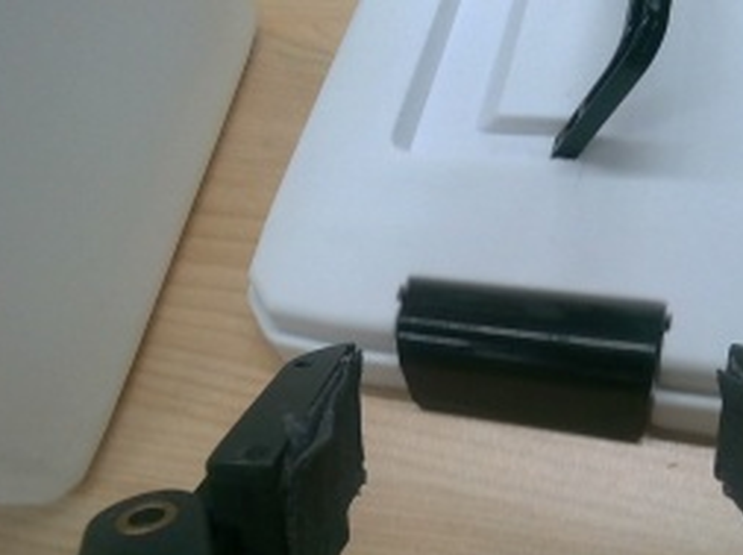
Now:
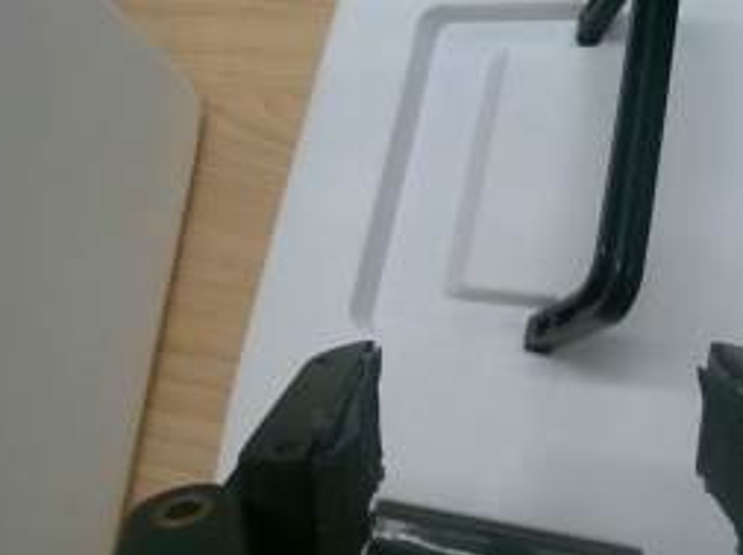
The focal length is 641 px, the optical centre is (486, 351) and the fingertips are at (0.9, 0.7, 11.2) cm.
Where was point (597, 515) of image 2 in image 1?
[622, 284]
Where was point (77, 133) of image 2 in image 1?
out of view
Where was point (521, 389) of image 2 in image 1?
[548, 187]
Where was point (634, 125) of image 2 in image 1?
out of view
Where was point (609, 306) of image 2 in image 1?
[631, 60]
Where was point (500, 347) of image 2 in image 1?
[529, 159]
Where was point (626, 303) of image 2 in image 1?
[649, 55]
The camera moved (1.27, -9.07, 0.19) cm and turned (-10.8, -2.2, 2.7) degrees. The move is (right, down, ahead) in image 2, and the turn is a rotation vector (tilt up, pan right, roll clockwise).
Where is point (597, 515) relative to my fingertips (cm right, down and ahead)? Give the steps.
Match in image 1: (622, 284)
Lens distortion: small
Without the rotation = (622, 284) rotated by (10.8, 2.2, -2.7) degrees = (648, 149)
Disparity in y = 149 - 515 = -366 px
Pixels from centre = 149 - 351 = -202 px
Depth = (focal length * move down - pixels from centre * move ahead) / disparity = (641 * (-9.07) - (-202) * 0.19) / (-366) = (-5813.87 - (-38.38)) / (-366) = -5775.49 / (-366) = 15.8 cm
Right of the camera = (x - centre x) * depth / focal length = (597 - 486) * 15.8 / 641 = 2.7 cm
Down from the camera = (y - centre y) * depth / focal length = (515 - 351) * 15.8 / 641 = 4.0 cm
Offset = (right, down, depth) - fingertips = (2.7, 4.0, 15.8) - (0.9, 0.7, 11.2) = (1.8, 3.3, 4.6) cm
Would closing now pinch that exact spot? no
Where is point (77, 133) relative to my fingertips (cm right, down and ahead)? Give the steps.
Match in image 1: out of view, so can't triangulate
Estimated depth ~ 18.7 cm
Right of the camera ~ -12.1 cm
Down from the camera ~ -6.4 cm
Offset = (right, down, depth) - fingertips = (-12.1, -6.4, 18.7) - (0.9, 0.7, 11.2) = (-13.0, -7.1, 7.5) cm
Would closing now pinch that exact spot? no
